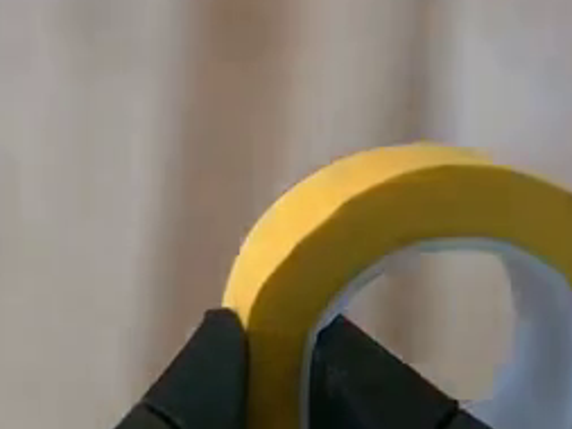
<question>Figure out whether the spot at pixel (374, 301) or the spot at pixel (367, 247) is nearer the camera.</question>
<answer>the spot at pixel (367, 247)</answer>
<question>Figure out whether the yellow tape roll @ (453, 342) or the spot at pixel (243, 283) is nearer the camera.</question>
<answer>the spot at pixel (243, 283)</answer>
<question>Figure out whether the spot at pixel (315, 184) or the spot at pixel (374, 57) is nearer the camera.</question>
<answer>the spot at pixel (315, 184)</answer>
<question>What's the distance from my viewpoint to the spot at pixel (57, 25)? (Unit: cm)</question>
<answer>26.0 cm</answer>
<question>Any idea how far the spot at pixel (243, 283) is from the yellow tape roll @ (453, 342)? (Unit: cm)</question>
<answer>12.4 cm</answer>
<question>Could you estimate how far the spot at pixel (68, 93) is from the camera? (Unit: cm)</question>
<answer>25.4 cm</answer>
